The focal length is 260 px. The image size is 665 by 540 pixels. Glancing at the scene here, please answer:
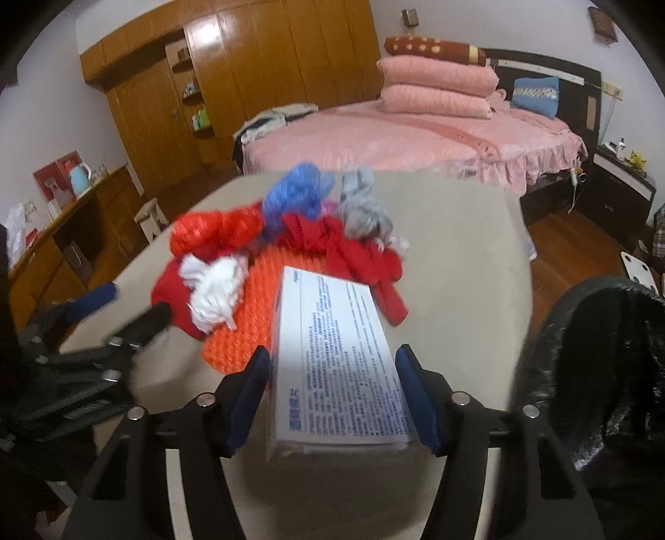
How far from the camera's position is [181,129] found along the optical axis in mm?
2507

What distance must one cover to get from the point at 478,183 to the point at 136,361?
517mm

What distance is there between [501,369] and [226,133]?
3.243 metres

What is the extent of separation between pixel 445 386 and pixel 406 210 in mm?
260

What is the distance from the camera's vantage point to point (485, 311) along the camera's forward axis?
0.592ft

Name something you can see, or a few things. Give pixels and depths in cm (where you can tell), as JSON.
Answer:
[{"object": "black bag", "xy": [603, 353]}, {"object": "beige bench", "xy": [457, 257], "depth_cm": 23.1}]

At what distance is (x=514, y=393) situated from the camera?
122 mm

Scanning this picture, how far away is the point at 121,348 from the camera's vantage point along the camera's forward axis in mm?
90

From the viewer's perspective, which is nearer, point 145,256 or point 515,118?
point 145,256

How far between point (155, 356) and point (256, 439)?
14.6 centimetres

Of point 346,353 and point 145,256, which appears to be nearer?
point 346,353

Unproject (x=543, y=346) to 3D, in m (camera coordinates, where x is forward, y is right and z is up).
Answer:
(0.126, 0.143, -0.043)

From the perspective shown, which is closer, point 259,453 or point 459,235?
point 259,453

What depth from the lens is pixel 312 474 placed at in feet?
0.398

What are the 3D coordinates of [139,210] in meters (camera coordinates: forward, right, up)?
(1.723, -1.729, 0.652)

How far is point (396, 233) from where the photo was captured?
10.80 inches

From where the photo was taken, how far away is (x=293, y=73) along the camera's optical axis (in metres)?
2.248

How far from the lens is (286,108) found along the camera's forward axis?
1.546 meters
